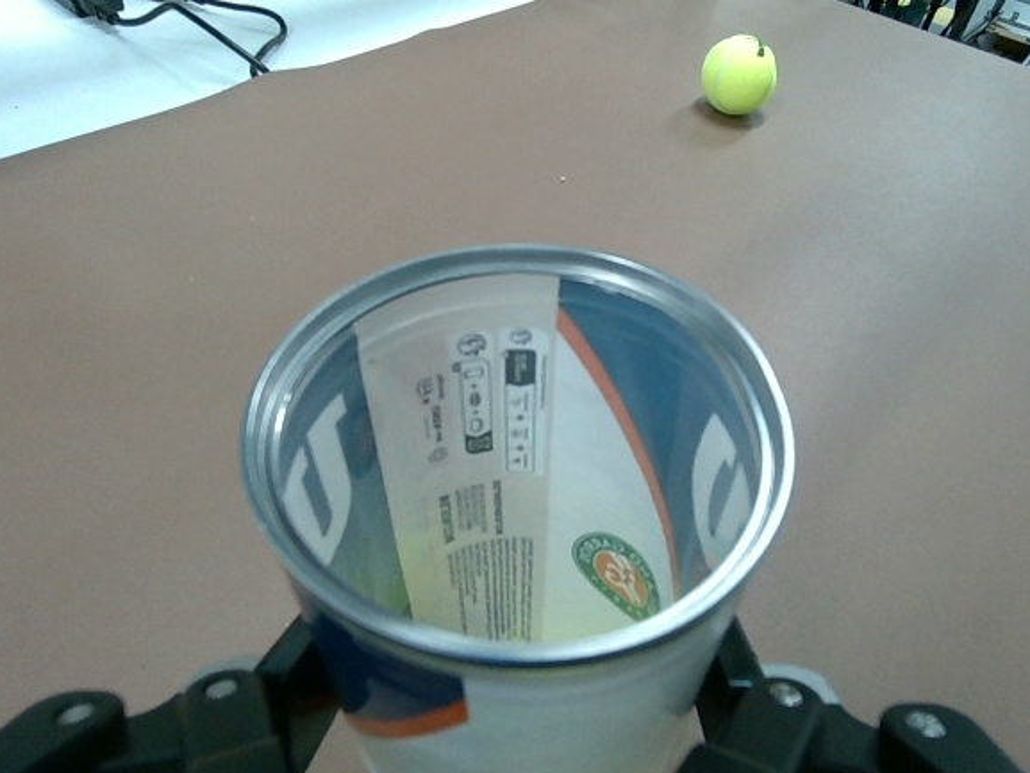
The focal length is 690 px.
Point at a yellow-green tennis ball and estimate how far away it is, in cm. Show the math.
Pixel: (738, 72)
Edge pixels: (739, 34), (739, 115)
Span in pixels = 115 - 34 = 81 px
Actual span ≈ 6.7 cm
Depth = focal length × actual span / span in pixels = 690 × 6.7 / 81 = 57.1 cm
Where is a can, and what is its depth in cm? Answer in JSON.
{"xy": [516, 452], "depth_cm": 15.3}
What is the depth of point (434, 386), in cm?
13.6
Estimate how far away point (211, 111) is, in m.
0.532
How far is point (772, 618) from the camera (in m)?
0.300
